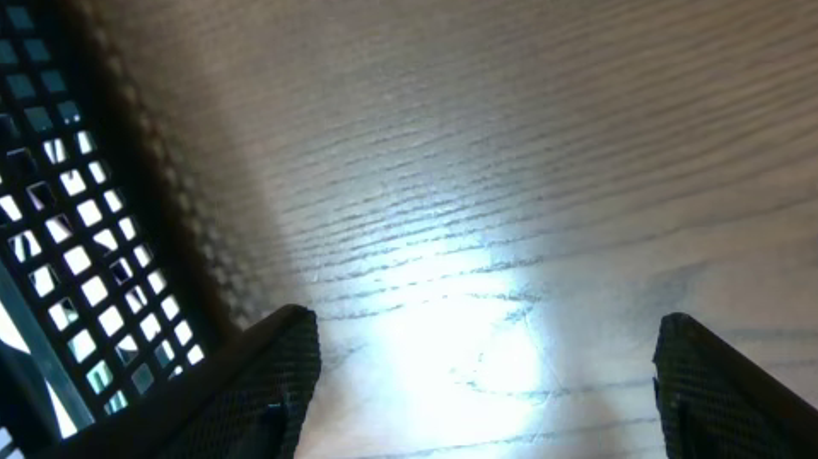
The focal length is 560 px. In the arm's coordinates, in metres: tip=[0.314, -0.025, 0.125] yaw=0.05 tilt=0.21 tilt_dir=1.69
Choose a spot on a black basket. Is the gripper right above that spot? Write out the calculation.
Black basket: at (57, 214)
Going straight down, the gripper lands at: (490, 162)
Offset right in the image ~ -0.145 m
Offset up in the image ~ -0.007 m
Image right, in the arm's axes = (cos(yaw), sin(yaw)) = (cos(0.05), sin(0.05)) = (0.999, 0.050)
Image up, in the arm's axes = (-sin(yaw), cos(yaw)) = (-0.050, 0.999)
Move = offset right * image right + offset up * image up = -0.145 * (0.999, 0.050) + (-0.007) * (-0.050, 0.999) = (-0.145, -0.014) m
Target = tip + move = (0.314, -0.025) + (-0.145, -0.014) = (0.169, -0.039) m
Length of the move = sqrt((-0.145)**2 + (-0.014)**2) = 0.146 m
Lined up (within 0.02 m)? 0.146 >= 0.02, so no
